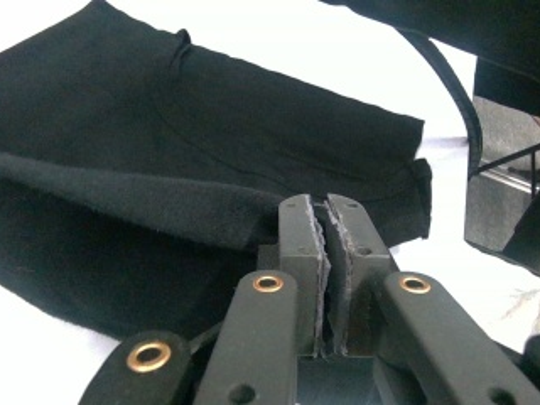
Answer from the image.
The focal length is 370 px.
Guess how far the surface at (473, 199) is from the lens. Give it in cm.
~118.0 cm
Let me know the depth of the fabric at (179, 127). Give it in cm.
~26.8 cm
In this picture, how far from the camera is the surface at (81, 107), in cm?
~27.0 cm
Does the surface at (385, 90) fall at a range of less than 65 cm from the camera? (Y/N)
Y
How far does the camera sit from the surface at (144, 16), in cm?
~36.7 cm
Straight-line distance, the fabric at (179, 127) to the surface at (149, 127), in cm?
~2.1 cm
